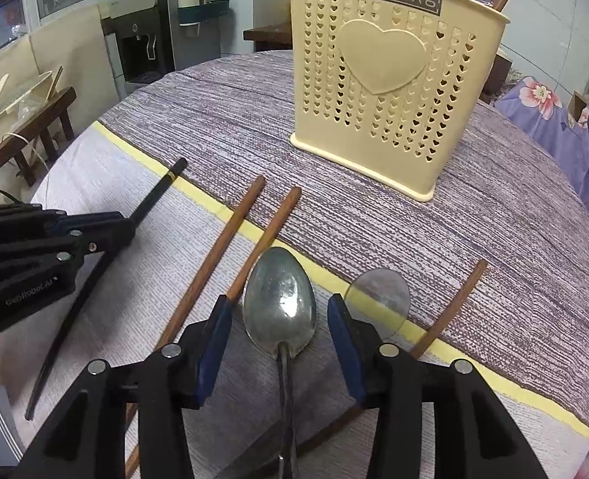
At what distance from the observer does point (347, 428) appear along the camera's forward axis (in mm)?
99

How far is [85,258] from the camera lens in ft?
0.468

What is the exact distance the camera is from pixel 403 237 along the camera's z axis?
0.550 ft

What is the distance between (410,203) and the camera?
0.616ft

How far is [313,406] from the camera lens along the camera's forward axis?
0.347ft

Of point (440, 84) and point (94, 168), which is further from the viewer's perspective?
point (94, 168)

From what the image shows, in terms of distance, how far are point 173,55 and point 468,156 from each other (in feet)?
2.929

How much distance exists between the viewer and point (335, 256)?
0.157m

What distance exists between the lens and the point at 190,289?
134 mm

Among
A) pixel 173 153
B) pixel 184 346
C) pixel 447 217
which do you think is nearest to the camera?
pixel 184 346

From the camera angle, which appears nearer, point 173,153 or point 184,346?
point 184,346

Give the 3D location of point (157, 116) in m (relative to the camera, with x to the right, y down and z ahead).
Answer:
(-0.162, -0.148, 0.257)

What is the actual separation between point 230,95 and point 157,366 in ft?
1.042

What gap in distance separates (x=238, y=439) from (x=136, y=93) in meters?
0.437

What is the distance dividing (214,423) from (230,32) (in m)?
1.099

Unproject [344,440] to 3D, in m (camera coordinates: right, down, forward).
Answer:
(0.025, 0.095, 0.095)

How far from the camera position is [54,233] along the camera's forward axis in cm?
9.8

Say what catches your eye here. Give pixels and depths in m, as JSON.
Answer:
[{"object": "metal spoon", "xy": [280, 300], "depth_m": 0.121}]
